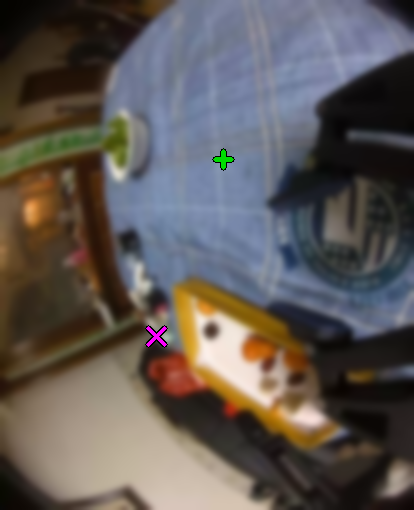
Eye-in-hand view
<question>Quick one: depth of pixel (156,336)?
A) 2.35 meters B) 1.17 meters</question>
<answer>B) 1.17 meters</answer>
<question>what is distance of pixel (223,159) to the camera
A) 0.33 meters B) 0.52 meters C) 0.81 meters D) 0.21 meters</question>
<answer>D) 0.21 meters</answer>
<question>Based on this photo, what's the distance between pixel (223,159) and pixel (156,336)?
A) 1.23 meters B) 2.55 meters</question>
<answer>A) 1.23 meters</answer>
